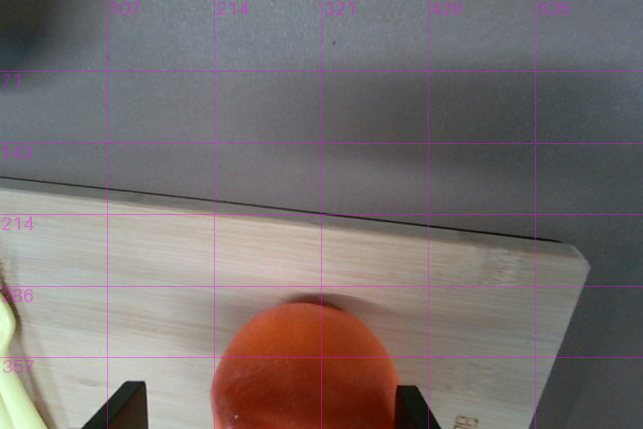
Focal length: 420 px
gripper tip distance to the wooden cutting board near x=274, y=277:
2 inches.
